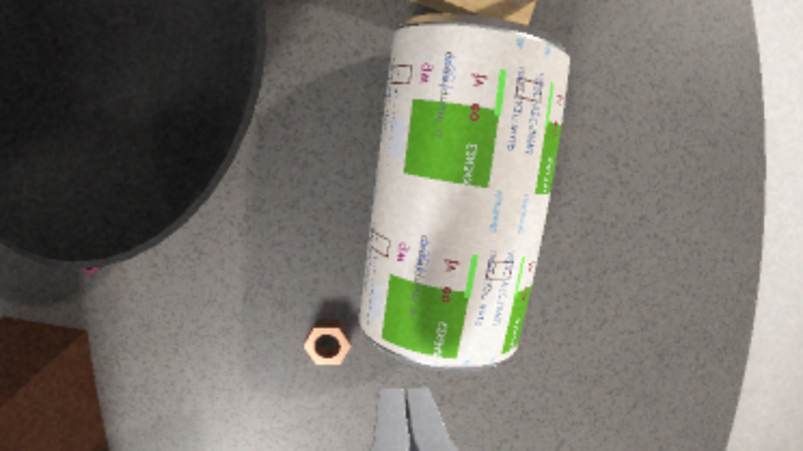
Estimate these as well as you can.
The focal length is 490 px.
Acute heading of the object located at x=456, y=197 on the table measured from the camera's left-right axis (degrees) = 82
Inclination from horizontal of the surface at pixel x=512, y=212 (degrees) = 20
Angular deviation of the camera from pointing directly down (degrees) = 13
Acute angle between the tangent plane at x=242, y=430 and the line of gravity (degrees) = 90
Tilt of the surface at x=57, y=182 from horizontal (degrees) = 42
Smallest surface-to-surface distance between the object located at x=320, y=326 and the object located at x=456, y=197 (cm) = 2.0
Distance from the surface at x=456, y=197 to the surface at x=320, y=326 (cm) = 10.1
